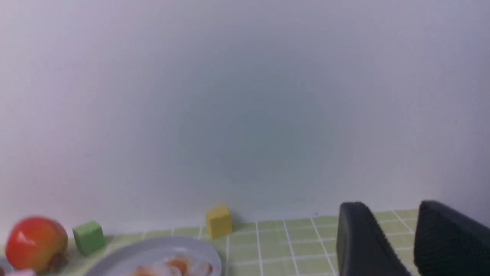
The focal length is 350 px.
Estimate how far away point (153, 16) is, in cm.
51.9
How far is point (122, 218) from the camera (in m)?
0.61
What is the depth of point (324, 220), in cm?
60.2
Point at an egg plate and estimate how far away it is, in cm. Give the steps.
Pixel: (152, 249)
Edges: (105, 256), (219, 256)
Span in pixels = 219 - 105 = 114 px
Physical span ≈ 16.8 cm
Depth = focal length * physical span / span in pixels = 350 * 16.8 / 114 = 51.6 cm
